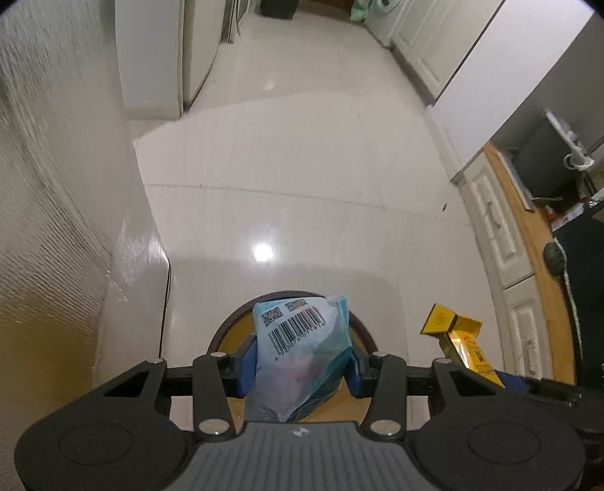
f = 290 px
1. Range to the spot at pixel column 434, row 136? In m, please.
1.207 metres
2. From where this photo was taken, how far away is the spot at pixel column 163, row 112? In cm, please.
85.4 centimetres
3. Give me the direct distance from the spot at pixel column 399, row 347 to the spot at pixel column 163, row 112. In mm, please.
1048 millimetres
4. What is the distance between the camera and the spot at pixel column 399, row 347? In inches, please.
27.2 inches
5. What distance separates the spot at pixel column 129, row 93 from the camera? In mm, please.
752 millimetres
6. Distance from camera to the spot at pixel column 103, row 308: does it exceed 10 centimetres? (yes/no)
yes
